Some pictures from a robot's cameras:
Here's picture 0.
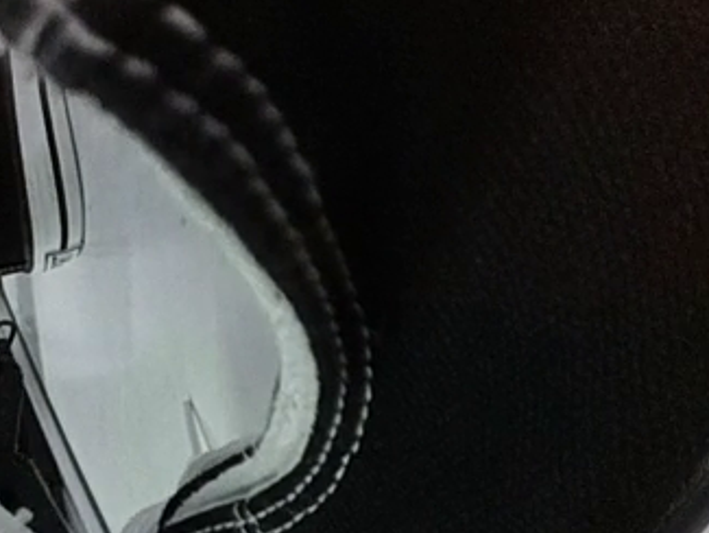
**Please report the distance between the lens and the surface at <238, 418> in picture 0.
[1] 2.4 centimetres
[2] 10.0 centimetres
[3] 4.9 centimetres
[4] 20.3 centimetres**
4

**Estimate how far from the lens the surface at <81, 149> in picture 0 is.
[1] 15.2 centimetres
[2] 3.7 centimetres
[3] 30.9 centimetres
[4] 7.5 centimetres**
3

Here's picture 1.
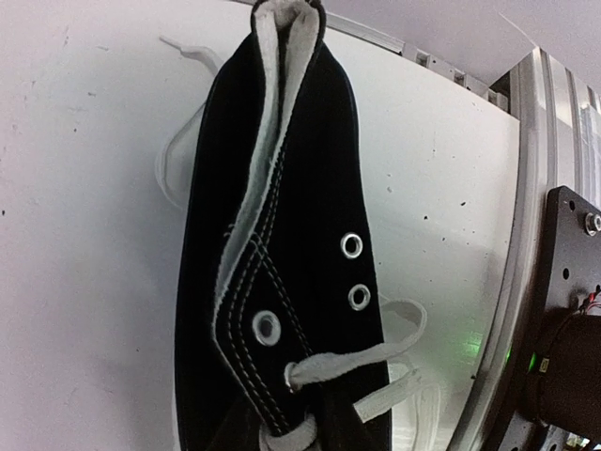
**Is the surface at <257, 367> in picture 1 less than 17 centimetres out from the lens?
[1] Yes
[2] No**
1

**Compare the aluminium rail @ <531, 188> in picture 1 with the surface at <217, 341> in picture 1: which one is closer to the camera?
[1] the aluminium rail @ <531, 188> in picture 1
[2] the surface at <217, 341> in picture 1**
2

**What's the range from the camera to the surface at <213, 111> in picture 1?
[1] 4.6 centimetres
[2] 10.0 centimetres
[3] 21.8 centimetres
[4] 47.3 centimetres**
2

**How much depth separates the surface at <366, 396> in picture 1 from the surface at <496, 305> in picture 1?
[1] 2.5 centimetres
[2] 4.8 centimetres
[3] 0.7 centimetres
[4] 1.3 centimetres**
2

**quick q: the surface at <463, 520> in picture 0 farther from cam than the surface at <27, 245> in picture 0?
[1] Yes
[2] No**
2

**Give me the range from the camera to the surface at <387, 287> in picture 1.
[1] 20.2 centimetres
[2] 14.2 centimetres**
2

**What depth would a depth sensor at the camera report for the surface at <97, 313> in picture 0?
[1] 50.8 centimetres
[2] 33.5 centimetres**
2

